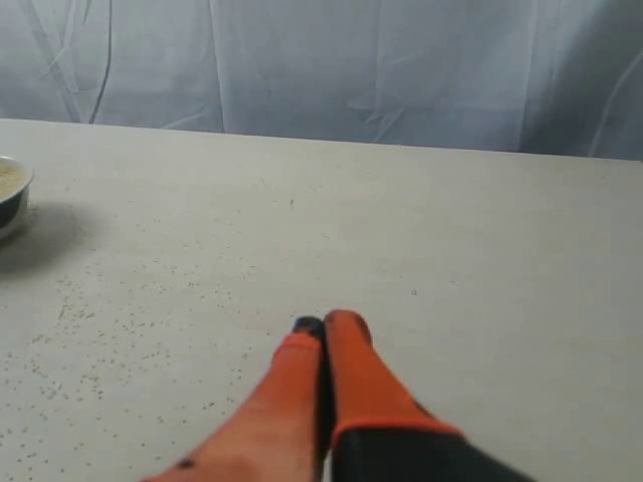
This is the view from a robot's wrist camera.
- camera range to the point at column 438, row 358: 35.4 centimetres
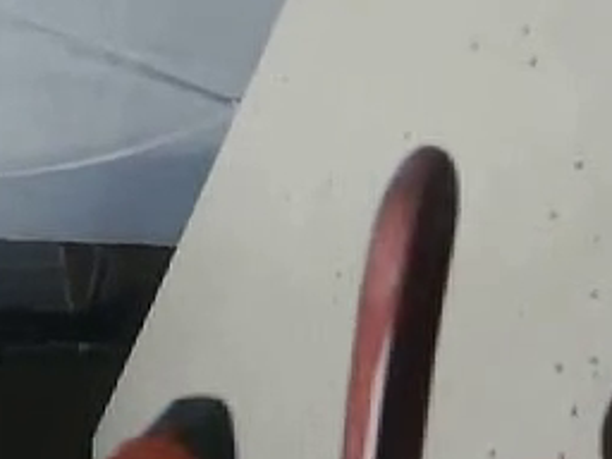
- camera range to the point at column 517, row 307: 23.0 centimetres
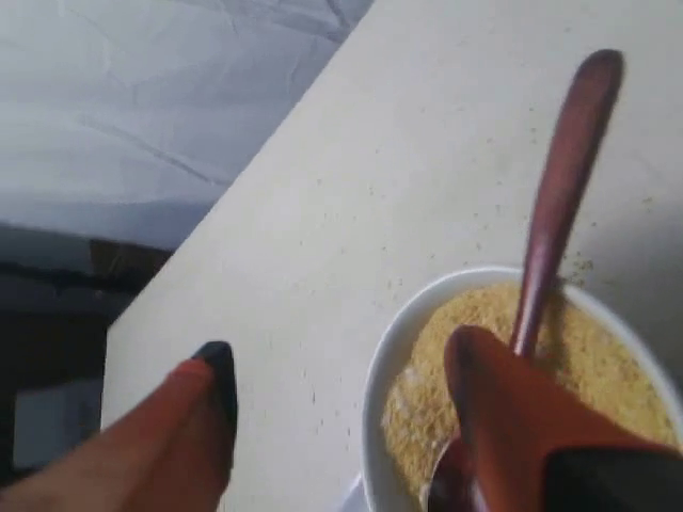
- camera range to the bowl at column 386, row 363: 21.2 centimetres
